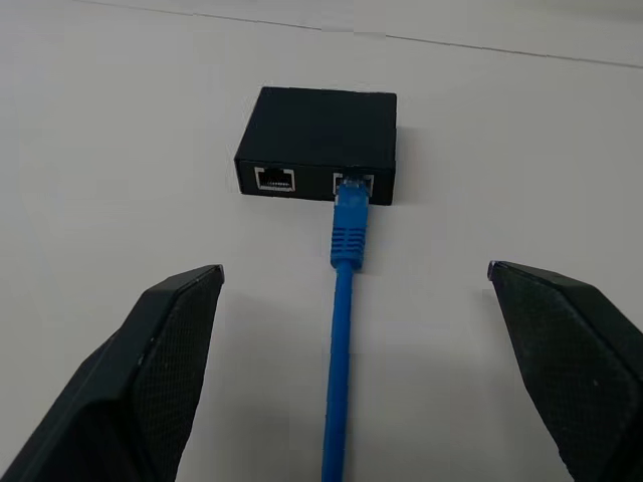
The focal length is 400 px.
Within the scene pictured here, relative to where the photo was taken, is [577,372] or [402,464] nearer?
[577,372]

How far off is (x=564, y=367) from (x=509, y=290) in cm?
2.3

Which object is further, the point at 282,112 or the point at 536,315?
the point at 282,112

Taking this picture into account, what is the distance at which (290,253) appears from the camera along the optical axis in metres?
0.132

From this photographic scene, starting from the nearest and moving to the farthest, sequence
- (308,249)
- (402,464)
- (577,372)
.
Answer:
(577,372) → (402,464) → (308,249)

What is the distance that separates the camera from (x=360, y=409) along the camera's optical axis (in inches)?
3.99

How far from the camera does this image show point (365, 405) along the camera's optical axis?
10.2 cm

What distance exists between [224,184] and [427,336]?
3.65 inches

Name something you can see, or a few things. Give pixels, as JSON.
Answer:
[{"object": "blue Ethernet cable", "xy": [345, 331]}]

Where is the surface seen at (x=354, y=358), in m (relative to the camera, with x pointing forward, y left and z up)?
(0.110, -0.010, -0.033)

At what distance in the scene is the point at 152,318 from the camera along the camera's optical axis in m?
0.068

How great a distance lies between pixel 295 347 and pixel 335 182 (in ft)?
0.194

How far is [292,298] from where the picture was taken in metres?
0.120

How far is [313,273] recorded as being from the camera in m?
0.127

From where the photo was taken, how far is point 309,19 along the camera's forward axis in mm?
247

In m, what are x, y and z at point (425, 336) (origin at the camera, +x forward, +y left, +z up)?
(0.112, -0.031, -0.027)

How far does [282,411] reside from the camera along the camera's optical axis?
100 millimetres

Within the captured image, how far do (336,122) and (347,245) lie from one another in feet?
0.173
